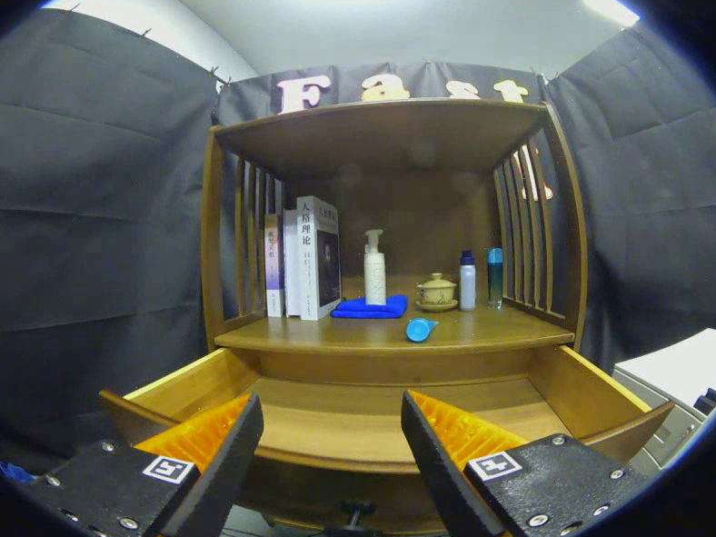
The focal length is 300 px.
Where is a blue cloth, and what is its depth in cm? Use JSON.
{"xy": [353, 308], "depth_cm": 59.1}
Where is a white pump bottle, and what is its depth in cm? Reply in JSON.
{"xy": [374, 258], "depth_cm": 62.6}
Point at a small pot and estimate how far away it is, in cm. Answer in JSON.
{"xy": [434, 290], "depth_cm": 57.6}
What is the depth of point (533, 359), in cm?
38.6
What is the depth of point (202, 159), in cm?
118.6
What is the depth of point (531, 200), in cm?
43.5
